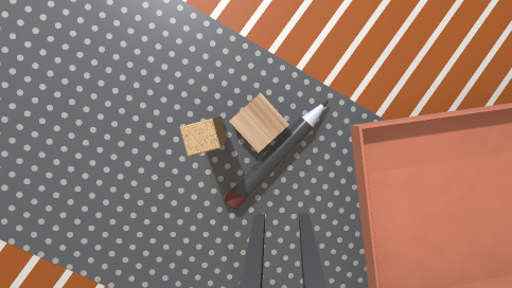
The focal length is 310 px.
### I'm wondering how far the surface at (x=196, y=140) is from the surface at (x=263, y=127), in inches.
3 in

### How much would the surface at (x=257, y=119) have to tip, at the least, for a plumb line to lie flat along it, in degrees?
90°

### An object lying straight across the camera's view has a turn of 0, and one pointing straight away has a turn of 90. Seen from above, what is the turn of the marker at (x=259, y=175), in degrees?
47°

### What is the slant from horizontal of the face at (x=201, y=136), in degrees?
0°

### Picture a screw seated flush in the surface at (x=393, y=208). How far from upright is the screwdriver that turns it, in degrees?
0°

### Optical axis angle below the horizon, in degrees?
83°

